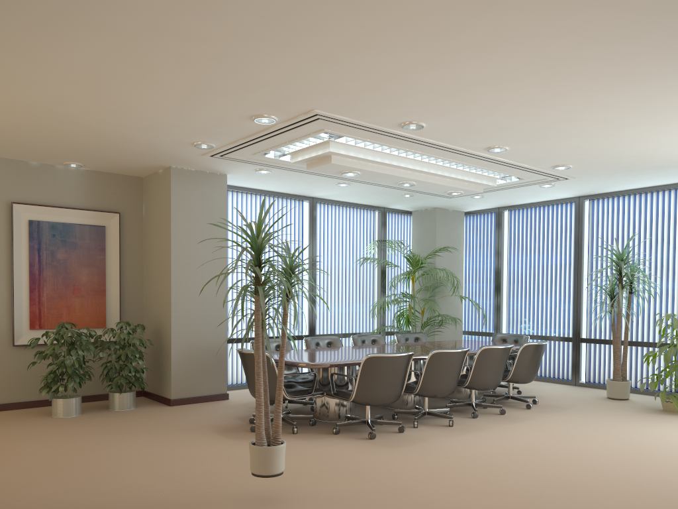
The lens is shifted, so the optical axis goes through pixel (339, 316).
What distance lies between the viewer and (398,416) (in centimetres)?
690

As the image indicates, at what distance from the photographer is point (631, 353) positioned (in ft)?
29.2

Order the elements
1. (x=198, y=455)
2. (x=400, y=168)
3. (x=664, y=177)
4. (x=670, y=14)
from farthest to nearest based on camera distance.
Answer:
1. (x=664, y=177)
2. (x=400, y=168)
3. (x=198, y=455)
4. (x=670, y=14)

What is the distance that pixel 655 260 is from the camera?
860cm

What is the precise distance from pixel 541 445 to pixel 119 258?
575 centimetres

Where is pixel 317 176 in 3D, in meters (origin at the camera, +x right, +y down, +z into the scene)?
(-0.29, -1.90, 7.94)

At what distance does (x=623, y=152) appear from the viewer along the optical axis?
653 cm

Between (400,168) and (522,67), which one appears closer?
(522,67)

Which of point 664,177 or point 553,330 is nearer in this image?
point 664,177

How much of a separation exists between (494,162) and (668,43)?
329 cm

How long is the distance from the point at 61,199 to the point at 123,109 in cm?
281

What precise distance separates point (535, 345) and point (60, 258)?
609 centimetres

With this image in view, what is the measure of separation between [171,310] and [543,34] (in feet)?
17.6

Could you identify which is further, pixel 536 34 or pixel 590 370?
pixel 590 370

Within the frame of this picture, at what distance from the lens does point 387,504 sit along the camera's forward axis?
13.0ft

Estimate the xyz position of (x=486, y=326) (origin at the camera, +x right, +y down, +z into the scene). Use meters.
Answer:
(2.77, 0.18, 10.93)

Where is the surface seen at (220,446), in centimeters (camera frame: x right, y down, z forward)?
(-111, 121, 547)

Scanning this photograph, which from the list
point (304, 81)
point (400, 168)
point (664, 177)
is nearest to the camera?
point (304, 81)

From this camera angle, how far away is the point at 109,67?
4211mm

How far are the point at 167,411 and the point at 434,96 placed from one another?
4.74 metres

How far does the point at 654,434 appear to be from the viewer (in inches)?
239

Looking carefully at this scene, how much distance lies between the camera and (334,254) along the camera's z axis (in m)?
10.1

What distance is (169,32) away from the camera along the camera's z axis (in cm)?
363
